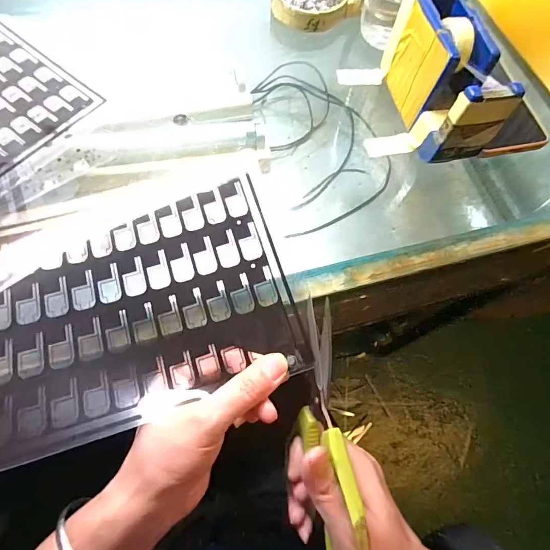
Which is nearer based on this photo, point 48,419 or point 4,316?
point 48,419

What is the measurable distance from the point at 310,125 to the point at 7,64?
1.231 ft

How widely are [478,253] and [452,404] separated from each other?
852 millimetres

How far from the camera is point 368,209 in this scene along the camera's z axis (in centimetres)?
51.2

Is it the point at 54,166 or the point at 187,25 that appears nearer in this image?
the point at 54,166

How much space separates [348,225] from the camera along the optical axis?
0.496 metres

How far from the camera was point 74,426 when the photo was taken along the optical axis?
0.215 meters

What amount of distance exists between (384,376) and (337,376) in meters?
0.126

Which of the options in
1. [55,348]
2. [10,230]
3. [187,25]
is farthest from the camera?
[187,25]

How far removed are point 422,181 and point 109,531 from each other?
0.520m

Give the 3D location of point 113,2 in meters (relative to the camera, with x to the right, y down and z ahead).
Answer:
(-0.282, -0.479, 0.639)

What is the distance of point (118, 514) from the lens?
209mm

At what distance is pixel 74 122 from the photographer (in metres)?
0.322

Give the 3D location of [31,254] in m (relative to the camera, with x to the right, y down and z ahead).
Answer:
(-0.168, -0.014, 0.260)

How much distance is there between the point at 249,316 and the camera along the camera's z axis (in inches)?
10.00

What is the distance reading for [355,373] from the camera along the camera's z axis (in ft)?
3.350

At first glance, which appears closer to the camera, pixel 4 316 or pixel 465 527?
pixel 4 316

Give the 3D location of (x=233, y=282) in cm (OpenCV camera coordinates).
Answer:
(-2.9, 0.5, 26.0)

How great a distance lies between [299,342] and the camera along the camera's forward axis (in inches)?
9.77

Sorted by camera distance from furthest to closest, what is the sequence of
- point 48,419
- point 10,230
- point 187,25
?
point 187,25
point 10,230
point 48,419

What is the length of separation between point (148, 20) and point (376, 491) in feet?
2.665

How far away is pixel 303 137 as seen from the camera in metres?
0.555

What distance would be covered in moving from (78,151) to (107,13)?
515 mm
